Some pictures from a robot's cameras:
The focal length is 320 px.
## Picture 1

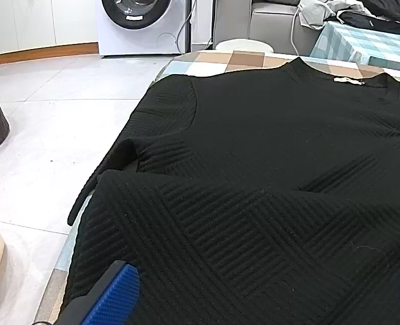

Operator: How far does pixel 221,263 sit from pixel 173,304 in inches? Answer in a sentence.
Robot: As the crow flies, pixel 173,304 to pixel 221,263 is 1.9 in.
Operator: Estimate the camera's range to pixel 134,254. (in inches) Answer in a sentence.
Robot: The distance between the lens and pixel 134,254 is 9.0 in.
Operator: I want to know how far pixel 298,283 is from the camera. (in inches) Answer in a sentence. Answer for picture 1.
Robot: Judging by eye, pixel 298,283 is 8.6 in from the camera.
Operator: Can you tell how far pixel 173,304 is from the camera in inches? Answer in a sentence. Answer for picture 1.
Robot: Pixel 173,304 sits 8.3 in from the camera.
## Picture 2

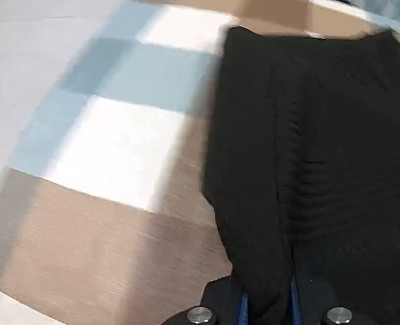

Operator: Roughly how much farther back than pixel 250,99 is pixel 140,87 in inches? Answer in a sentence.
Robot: Behind pixel 250,99, at a greater camera distance, sits pixel 140,87, by 1.2 in.
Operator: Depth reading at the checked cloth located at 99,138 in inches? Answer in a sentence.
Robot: The checked cloth located at 99,138 appears at a camera distance of 6.9 in.
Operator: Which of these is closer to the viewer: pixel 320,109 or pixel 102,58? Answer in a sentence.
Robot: Comparing how far pixel 320,109 and pixel 102,58 are from the camera, the nearer is pixel 320,109.
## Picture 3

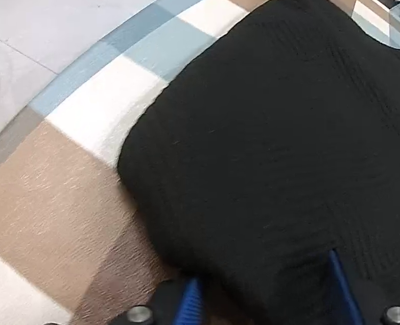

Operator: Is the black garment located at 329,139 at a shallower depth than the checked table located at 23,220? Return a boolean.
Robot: false
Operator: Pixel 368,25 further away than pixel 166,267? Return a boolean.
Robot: true
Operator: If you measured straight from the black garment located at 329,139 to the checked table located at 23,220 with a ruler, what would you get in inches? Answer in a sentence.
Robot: Taking depth into account, the black garment located at 329,139 and the checked table located at 23,220 are 6.6 in apart.
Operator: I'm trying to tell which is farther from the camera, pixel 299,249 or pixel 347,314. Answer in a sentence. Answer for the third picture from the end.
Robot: Between pixel 299,249 and pixel 347,314, the one lying at greater depth is pixel 299,249.
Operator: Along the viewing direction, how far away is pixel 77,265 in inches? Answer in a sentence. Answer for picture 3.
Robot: The distance from the camera to pixel 77,265 comes out to 4.9 in.
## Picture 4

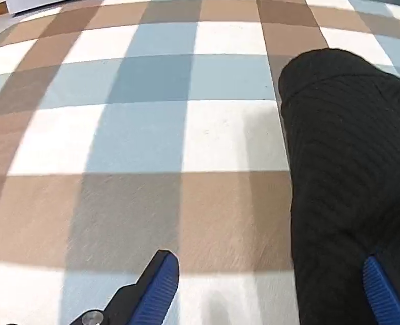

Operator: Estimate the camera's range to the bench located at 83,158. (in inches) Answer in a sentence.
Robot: The depth at the bench located at 83,158 is 8.5 in.
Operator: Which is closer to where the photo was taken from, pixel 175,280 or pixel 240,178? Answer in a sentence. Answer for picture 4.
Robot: Comparing pixel 175,280 and pixel 240,178, the smaller distance from the camera belongs to pixel 175,280.
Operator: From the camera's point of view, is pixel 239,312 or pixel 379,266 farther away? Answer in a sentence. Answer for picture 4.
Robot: When pixel 379,266 and pixel 239,312 are compared by camera distance, the farther is pixel 239,312.
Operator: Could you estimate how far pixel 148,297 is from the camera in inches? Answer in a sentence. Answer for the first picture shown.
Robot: Seen from the camera, pixel 148,297 lies at a depth of 8.4 in.
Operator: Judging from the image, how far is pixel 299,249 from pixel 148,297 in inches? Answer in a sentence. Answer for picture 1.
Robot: A straight line from pixel 299,249 to pixel 148,297 would be 4.9 in long.
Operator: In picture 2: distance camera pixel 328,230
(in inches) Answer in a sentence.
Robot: Judging by eye, pixel 328,230 is 5.2 in from the camera.
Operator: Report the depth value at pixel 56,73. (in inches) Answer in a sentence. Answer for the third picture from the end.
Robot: Seen from the camera, pixel 56,73 lies at a depth of 38.8 in.
